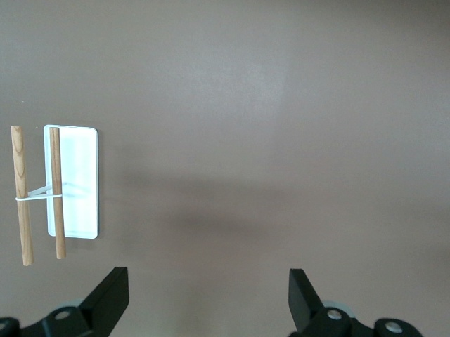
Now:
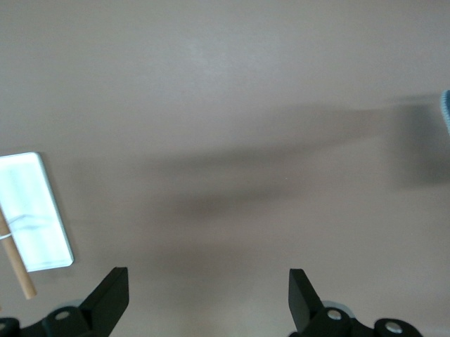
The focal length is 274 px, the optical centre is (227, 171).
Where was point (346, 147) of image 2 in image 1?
[367, 185]
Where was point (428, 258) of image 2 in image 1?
[419, 303]
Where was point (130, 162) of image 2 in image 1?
[176, 156]
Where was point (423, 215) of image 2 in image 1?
[422, 261]
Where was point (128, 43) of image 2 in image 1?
[202, 55]
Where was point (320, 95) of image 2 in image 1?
[354, 135]
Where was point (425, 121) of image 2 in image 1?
[438, 178]
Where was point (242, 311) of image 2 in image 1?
[240, 317]
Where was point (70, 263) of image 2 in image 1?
[94, 237]
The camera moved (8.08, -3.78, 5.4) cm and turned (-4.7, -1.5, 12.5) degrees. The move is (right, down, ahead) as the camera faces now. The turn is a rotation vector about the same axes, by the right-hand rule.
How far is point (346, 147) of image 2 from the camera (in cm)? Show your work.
In image 1: (367, 185)
Lens distortion: small
Without the rotation = (367, 185) rotated by (4.7, 1.5, -12.5) degrees = (374, 131)
Shift in x = 374 - 346 = 28 px
Pixels from centre = 374 - 227 = 147 px
Depth = (focal length * move right - pixels from centre * move ahead) / shift = (274 * 8.08 - 147 * 5.4) / 28 = (2213.92 - 793.8) / 28 = 1420.12 / 28 = 50.7 cm
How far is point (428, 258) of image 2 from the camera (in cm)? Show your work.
In image 1: (419, 303)
Lens distortion: small
Without the rotation = (419, 303) rotated by (4.7, 1.5, -12.5) degrees = (446, 234)
Shift in y = 234 - 258 = -24 px
Pixels from centre = 234 - 171 = 63 px
Depth = (focal length * move down - pixels from centre * move ahead) / shift = (274 * (-3.78) - 63 * 5.4) / (-24) = (-1035.72 - 340.2) / (-24) = -1375.92 / (-24) = 57.3 cm
